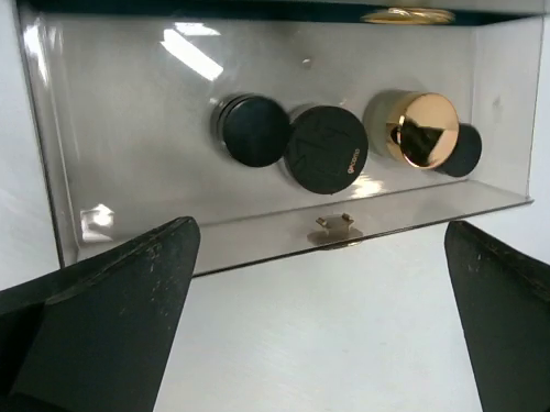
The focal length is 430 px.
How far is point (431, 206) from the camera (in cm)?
34.4
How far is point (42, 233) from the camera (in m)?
0.252
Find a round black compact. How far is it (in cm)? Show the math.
Pixel: (326, 154)
Edges: (316, 192), (337, 108)
Size in pixels = √((337 - 316)² + (192 - 108)²) = 87 px
Physical size ≈ 5.9 cm
Depth = focal length · physical size / size in pixels = 430 · 5.9 / 87 = 29.2 cm
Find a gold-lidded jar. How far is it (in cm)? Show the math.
Pixel: (411, 126)
Edges: (406, 162), (415, 92)
Size in pixels = √((415 - 406)² + (162 - 92)²) = 71 px
Physical size ≈ 4.9 cm
Depth = focal length · physical size / size in pixels = 430 · 4.9 / 71 = 29.7 cm
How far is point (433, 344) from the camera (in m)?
0.419
